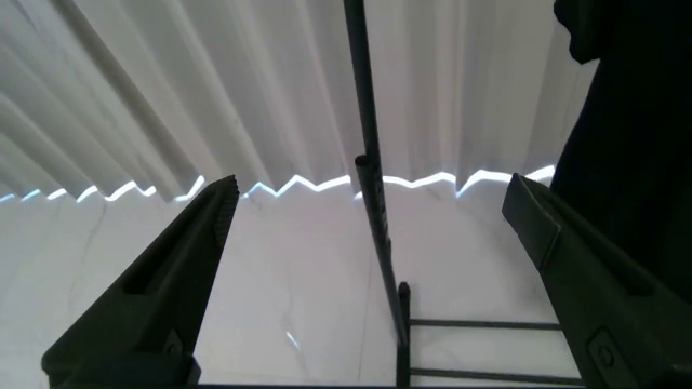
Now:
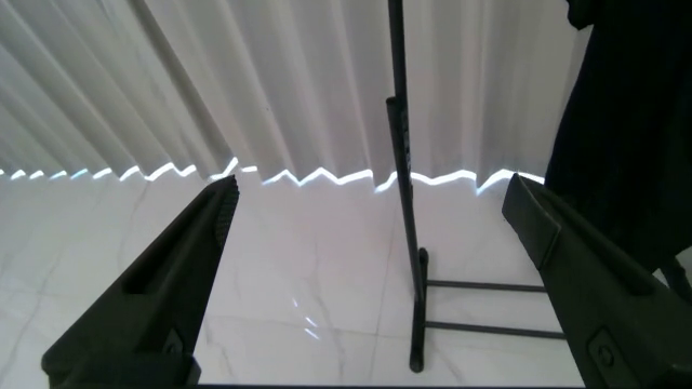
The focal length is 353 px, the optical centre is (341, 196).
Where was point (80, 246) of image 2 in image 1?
[34, 282]
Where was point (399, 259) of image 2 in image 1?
[381, 285]
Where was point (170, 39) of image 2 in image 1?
[113, 53]
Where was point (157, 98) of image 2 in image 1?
[107, 117]
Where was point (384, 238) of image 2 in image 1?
[364, 260]
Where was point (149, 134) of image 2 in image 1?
[104, 153]
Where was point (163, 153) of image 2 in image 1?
[123, 173]
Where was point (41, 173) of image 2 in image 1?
out of view
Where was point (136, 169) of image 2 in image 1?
[94, 189]
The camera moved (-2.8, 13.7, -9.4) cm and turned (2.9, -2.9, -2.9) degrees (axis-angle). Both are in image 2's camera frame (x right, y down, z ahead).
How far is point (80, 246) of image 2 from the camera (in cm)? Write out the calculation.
In image 1: (34, 282)
Lens distortion: small
Without the rotation = (34, 282) rotated by (-2.9, 2.9, 2.9) degrees = (56, 282)
Parallax in y = 282 - 246 = 36 px
Pixels from centre = 282 - 196 = 86 px
Depth = (focal length · move down - pixels from centre · move ahead) / parallax = (353 · 13.7 - 86 · (-9.4)) / 36 = (4836.1 - (-808.4)) / 36 = 5644.5 / 36 = 156.8 cm
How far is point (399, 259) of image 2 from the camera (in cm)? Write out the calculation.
In image 1: (381, 285)
Lens distortion: small
Without the rotation = (381, 285) rotated by (-2.9, 2.9, 2.9) degrees = (395, 307)
Parallax in y = 307 - 259 = 48 px
Pixels from centre = 307 - 196 = 111 px
Depth = (focal length · move down - pixels from centre · move ahead) / parallax = (353 · 13.7 - 111 · (-9.4)) / 48 = (4836.1 - (-1043.4)) / 48 = 5879.5 / 48 = 122.5 cm
